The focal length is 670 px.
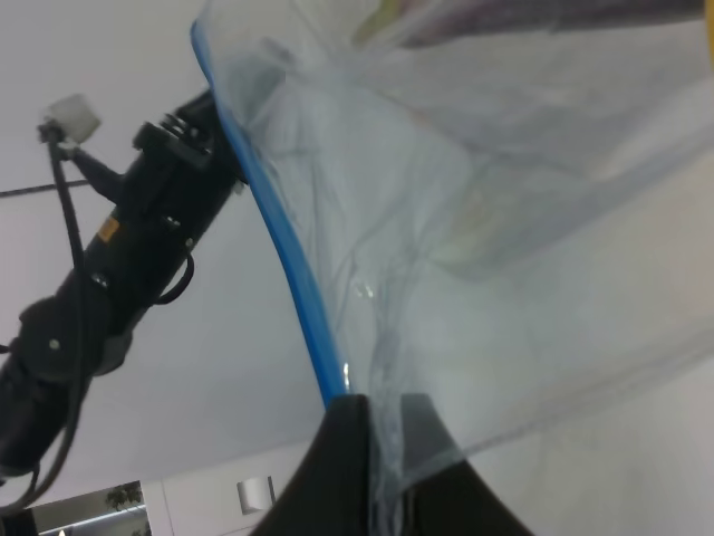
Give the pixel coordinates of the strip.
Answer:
[286,256]

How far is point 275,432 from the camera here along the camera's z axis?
0.649m
